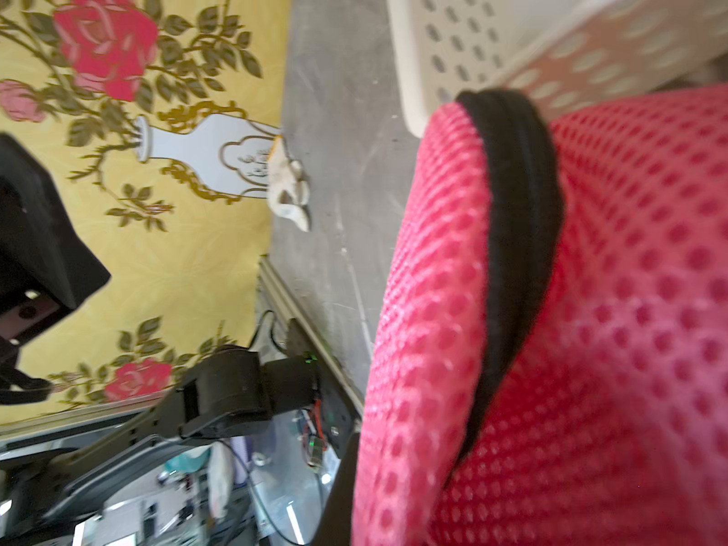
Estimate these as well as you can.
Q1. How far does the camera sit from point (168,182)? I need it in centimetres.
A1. about 50.3cm

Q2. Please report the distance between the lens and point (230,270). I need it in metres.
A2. about 0.609m

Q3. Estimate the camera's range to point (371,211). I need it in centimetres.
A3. about 31.2cm

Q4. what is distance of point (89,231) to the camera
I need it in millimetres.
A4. about 477mm

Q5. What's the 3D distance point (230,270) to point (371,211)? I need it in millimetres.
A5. about 407mm

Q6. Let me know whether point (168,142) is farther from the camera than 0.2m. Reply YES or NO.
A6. YES

